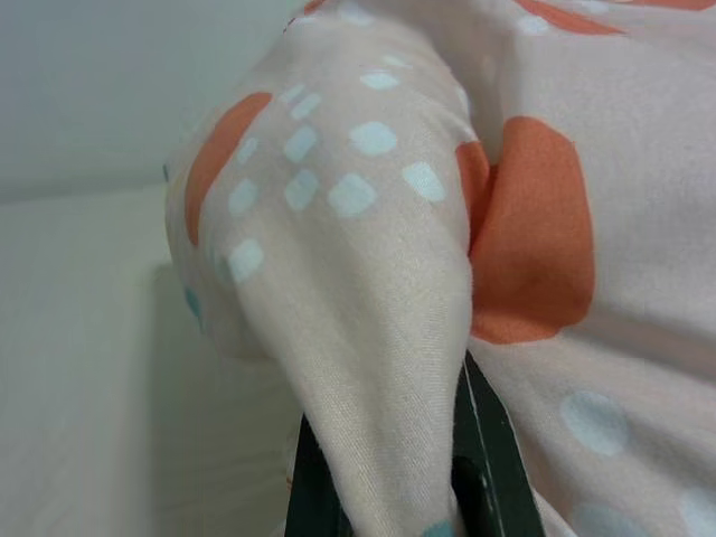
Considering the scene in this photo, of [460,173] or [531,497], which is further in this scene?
[460,173]

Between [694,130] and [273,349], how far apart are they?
89mm

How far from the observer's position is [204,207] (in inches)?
4.12

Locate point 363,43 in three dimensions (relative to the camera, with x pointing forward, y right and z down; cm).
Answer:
(11.9, 0.1, -5.8)

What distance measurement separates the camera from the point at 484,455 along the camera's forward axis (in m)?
0.069

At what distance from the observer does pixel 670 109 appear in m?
0.092

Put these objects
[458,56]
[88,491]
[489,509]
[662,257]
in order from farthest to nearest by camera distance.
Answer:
[88,491] > [458,56] > [662,257] > [489,509]

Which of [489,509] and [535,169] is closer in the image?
[489,509]

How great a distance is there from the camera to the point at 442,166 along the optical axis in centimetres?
8.2

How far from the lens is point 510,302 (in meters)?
0.093

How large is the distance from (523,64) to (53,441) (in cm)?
52.6

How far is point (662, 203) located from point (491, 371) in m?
0.045

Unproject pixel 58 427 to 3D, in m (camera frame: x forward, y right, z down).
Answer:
(0.455, -0.301, 0.164)

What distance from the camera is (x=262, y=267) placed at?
0.257 ft

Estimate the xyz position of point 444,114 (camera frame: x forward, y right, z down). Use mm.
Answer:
(94, 17, -31)

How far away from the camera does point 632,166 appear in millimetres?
87

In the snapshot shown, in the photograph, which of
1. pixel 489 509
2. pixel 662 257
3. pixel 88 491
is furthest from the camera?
pixel 88 491

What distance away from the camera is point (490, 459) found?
2.69 inches

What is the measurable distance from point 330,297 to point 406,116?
0.041 metres

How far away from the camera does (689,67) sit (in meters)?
0.101

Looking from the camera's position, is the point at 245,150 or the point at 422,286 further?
the point at 245,150

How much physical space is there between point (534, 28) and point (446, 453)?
0.318ft

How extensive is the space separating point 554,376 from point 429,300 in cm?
3.7
